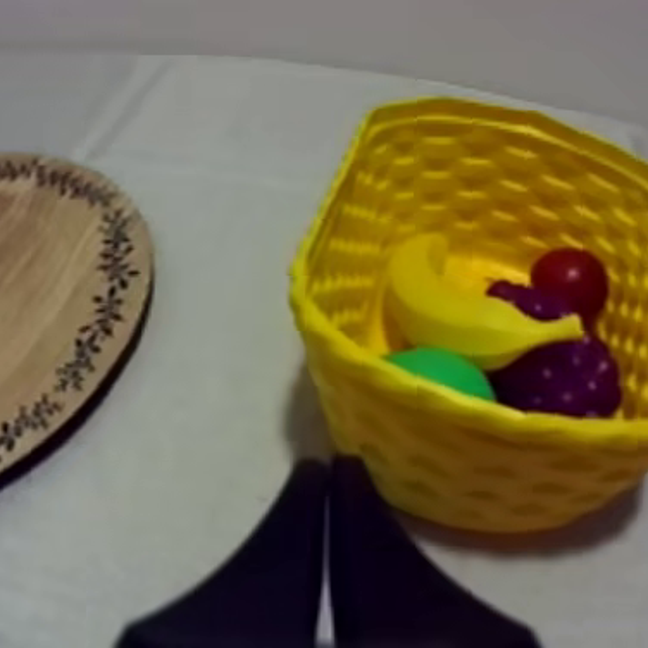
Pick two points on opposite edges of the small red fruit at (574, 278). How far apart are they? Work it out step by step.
Physical size ≈ 4.4 cm
Edge pixels: (542, 256), (605, 299)
Size in pixels = √((605 − 542)² + (299 − 256)²) = 76 px
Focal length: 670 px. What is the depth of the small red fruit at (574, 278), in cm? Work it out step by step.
Distance from the camera = focal length × physical size ÷ size in pixels = 670 × 4.4 ÷ 76 = 38.8 cm
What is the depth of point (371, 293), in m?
0.350
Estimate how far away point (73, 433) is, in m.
0.300
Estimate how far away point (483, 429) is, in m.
0.211
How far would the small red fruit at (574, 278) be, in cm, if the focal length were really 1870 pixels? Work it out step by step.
Distance from the camera = focal length × physical size ÷ size in pixels = 1870 × 4.4 ÷ 76 = 108.3 cm
